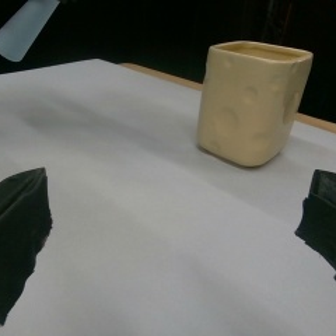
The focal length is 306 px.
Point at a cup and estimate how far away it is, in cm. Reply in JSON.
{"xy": [251, 103], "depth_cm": 28.1}
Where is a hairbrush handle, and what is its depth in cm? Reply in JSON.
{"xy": [21, 28], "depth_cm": 27.2}
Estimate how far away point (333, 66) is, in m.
1.457
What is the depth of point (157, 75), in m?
0.630
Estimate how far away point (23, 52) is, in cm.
28.6
